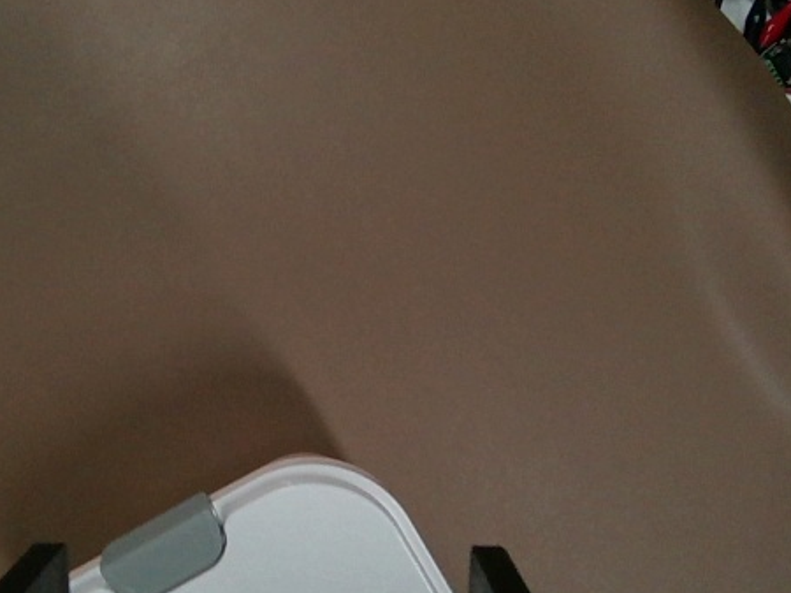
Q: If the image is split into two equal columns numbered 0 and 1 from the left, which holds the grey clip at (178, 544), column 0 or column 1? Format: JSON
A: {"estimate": "column 0"}
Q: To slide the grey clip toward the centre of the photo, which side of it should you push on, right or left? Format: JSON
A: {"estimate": "left"}
